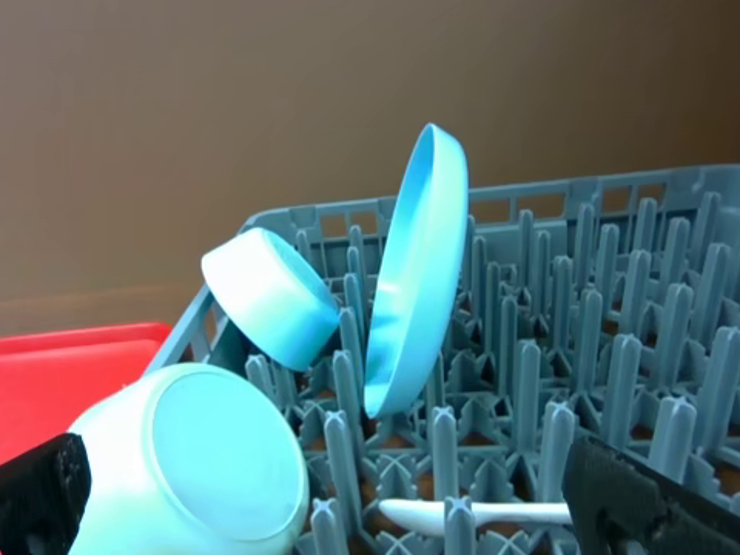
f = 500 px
- How far away does the light blue bowl located at [426, 239] sit from the point where this was shot (cm)? Answer in JSON.
- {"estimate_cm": 23.3}
- Operator question: is the light blue bowl located at [426, 239] on the right of the gripper? Answer in JSON.
- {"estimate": true}
